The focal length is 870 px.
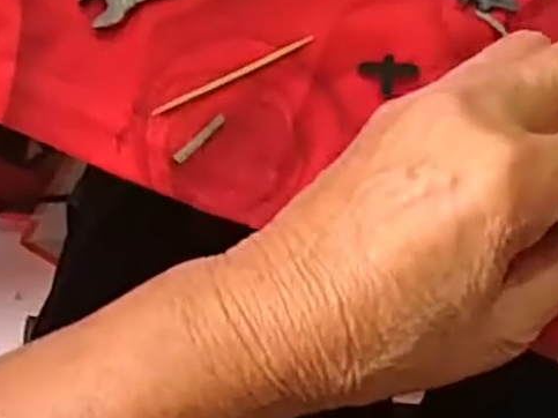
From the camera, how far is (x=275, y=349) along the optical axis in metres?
0.227

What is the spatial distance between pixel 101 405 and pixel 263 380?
4.2 centimetres

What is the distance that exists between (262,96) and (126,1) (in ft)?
0.201

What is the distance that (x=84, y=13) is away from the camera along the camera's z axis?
0.328 meters

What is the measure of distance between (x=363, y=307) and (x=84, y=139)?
0.475ft

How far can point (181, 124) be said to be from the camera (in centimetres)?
31.6

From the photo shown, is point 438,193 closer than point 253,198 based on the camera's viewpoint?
Yes

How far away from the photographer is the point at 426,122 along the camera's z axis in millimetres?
233

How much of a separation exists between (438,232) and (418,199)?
0.036 feet

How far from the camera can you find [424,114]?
0.236 metres

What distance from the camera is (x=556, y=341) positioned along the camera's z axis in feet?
0.955

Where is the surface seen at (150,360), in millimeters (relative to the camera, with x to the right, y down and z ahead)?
(-33, 40, 228)

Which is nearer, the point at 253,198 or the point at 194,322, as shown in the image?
the point at 194,322

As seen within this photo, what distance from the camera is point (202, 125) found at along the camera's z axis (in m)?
0.315

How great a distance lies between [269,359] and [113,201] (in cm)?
24.3

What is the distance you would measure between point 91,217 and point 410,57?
21.5 cm

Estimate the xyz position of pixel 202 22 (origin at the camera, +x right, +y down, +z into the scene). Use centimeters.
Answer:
(-2.7, -6.6, 31.9)

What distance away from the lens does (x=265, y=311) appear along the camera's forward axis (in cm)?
23.0

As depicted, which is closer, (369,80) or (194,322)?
(194,322)

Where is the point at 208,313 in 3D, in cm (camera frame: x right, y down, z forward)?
(-1.8, 2.8, 23.3)

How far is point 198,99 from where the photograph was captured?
314mm
